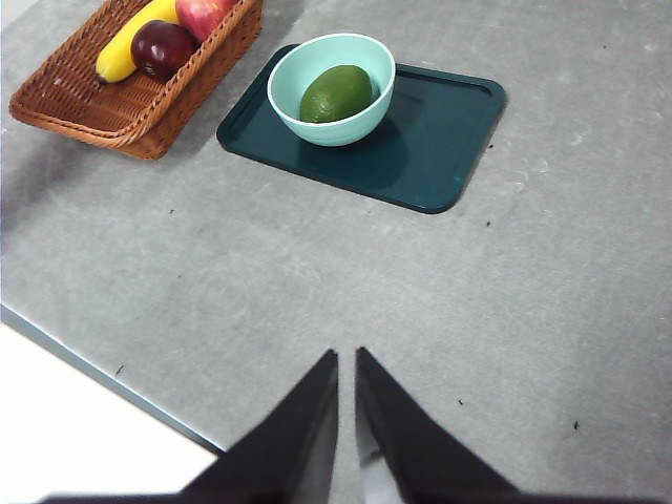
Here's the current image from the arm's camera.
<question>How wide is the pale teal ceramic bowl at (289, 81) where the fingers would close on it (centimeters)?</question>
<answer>Around 11.4 centimeters, I'd say.</answer>
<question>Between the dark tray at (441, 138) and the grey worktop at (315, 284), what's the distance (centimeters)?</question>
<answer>18.7 centimeters or so.</answer>
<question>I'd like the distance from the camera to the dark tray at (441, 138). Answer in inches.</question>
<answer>About 17.8 inches.</answer>
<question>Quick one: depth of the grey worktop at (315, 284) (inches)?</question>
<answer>Maybe 15.8 inches.</answer>
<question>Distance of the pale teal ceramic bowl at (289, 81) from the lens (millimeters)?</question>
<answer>The pale teal ceramic bowl at (289, 81) sits about 459 millimeters away.</answer>
